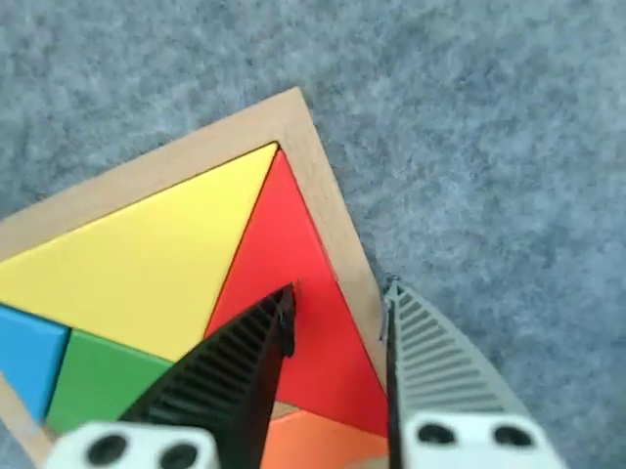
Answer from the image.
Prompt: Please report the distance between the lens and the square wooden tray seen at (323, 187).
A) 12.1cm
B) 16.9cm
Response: A) 12.1cm

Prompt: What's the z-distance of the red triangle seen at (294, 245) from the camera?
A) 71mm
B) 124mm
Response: B) 124mm

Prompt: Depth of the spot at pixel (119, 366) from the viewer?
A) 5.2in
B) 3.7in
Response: A) 5.2in

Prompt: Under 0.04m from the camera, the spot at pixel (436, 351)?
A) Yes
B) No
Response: B) No

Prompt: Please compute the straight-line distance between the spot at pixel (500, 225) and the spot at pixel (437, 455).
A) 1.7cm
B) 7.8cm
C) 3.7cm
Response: B) 7.8cm

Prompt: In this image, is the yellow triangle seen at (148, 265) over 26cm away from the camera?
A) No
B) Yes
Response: A) No

